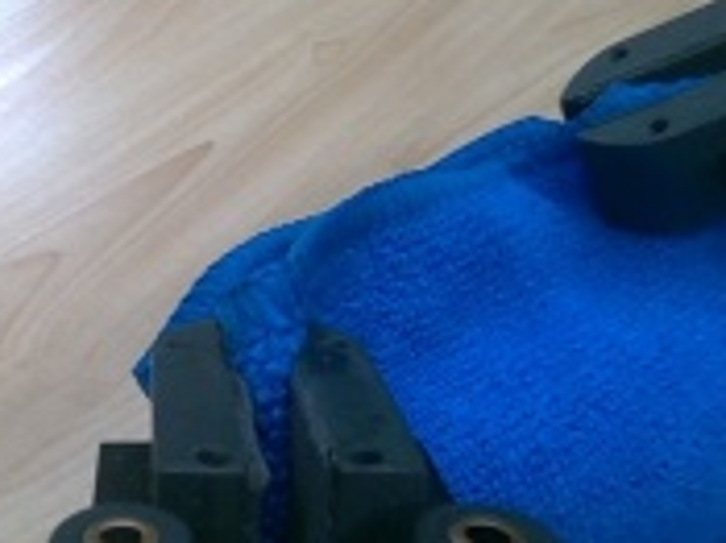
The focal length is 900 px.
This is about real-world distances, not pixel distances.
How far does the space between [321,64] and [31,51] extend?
0.357 ft

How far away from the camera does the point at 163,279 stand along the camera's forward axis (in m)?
0.263

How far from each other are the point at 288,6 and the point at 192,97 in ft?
0.239

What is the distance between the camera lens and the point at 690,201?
149mm

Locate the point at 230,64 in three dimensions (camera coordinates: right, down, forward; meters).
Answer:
(-0.050, -0.077, 0.340)

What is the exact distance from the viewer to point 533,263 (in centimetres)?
13.7

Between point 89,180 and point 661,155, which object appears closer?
point 661,155

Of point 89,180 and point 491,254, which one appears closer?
point 491,254

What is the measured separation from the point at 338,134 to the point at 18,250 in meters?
0.120

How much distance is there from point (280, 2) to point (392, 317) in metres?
0.284

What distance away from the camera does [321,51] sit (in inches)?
13.99

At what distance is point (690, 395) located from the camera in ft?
0.455

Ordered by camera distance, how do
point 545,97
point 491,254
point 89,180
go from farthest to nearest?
point 545,97 → point 89,180 → point 491,254

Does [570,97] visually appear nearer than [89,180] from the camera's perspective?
Yes

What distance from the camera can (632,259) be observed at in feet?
0.497

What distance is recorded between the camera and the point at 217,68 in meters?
0.338

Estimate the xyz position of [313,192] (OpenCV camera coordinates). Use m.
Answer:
(-0.017, -0.026, 0.301)

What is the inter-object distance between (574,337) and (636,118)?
41 millimetres

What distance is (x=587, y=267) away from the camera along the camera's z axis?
14.5cm

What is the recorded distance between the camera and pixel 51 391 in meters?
0.228

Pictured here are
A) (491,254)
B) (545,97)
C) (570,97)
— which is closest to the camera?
(491,254)

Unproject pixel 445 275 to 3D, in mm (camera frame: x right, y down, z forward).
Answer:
(10, 1, 125)

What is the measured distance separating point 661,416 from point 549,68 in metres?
0.258
